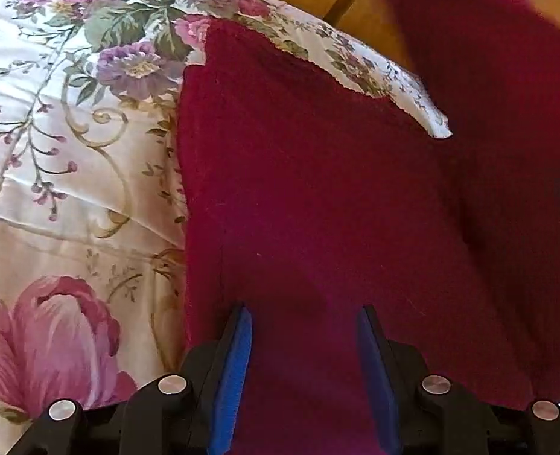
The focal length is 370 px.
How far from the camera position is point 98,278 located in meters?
0.136

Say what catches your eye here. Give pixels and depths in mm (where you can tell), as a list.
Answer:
- floral quilt (2, 159): 137 mm
- dark red garment (321, 195)

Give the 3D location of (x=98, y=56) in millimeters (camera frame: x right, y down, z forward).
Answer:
(-118, -108, 201)

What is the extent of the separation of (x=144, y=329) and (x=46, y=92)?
14.1 cm

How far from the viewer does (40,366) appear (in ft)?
0.343

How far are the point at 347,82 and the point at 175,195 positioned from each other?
0.224 meters

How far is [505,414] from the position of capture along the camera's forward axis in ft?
0.216

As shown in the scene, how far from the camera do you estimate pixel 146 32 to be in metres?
0.234

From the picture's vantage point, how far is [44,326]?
0.372 feet

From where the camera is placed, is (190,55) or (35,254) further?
(190,55)

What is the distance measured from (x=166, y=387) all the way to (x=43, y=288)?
0.264 feet

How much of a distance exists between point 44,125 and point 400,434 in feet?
0.645

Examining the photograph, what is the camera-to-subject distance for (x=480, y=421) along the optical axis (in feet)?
0.199

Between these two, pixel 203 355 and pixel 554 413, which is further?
pixel 203 355

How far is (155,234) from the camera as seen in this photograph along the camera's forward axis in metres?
0.162

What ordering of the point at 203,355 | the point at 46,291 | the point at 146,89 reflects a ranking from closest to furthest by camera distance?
the point at 203,355 < the point at 46,291 < the point at 146,89

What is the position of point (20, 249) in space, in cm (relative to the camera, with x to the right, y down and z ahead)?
(-10.4, 0.9, 12.3)

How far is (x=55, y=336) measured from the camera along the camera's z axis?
0.114 meters
